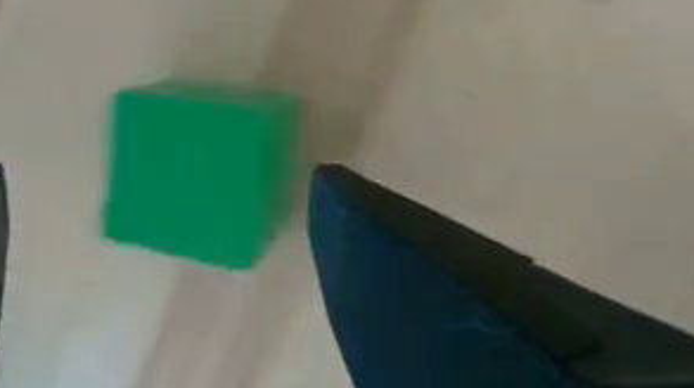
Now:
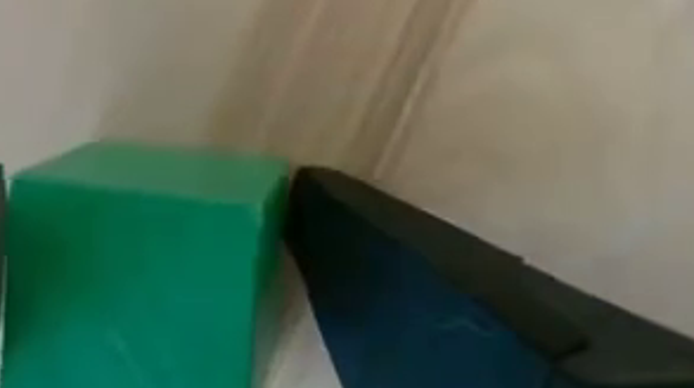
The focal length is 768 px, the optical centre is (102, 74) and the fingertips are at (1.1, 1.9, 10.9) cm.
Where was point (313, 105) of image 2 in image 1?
[325, 57]
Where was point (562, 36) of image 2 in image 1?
[502, 7]
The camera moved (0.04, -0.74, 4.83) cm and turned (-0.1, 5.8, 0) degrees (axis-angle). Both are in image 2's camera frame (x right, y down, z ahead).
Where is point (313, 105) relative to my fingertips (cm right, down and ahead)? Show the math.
Match in image 1: (325, 57)
Lens distortion: small
Without the rotation = (325, 57) rotated by (0.1, -5.8, 0) degrees = (243, 56)
Shift in x = 243 - 313 = -70 px
Pixels from centre = 243 - 102 = 141 px
Depth = (focal length × move right - pixels from centre × move ahead) / shift = (768 × 0.04 - 141 × 4.83) / (-70) = (30.72 - 681.03) / (-70) = -650.31 / (-70) = 9.3 cm
Right of the camera = (x - centre x) × depth / focal length = (313 - 102) × 9.3 / 768 = 2.6 cm
Down from the camera = (y - centre y) × depth / focal length = (105 - 74) × 9.3 / 768 = 0.4 cm
From the fingertips = (right, down, depth) - fingertips = (2.6, 0.4, 9.3) - (1.1, 1.9, 10.9) = (1.5, -1.5, -1.6) cm
Between the fingers? no
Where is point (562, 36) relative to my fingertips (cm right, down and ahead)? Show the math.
Match in image 1: (502, 7)
Lens distortion: small
Without the rotation = (502, 7) rotated by (0.1, -5.8, 0) degrees = (408, 9)
Shift in x = 408 - 562 = -154 px
Pixels from centre = 408 - 102 = 306 px
Depth = (focal length × move right - pixels from centre × move ahead) / shift = (768 × 0.04 - 306 × 4.83) / (-154) = (30.72 - 1477.98) / (-154) = -1447.26 / (-154) = 9.4 cm
Right of the camera = (x - centre x) × depth / focal length = (562 - 102) × 9.4 / 768 = 5.6 cm
Down from the camera = (y - centre y) × depth / focal length = (36 - 74) × 9.4 / 768 = -0.5 cm
From the fingertips = (right, down, depth) - fingertips = (5.6, -0.5, 9.4) - (1.1, 1.9, 10.9) = (4.5, -2.4, -1.5) cm
Between the fingers? no
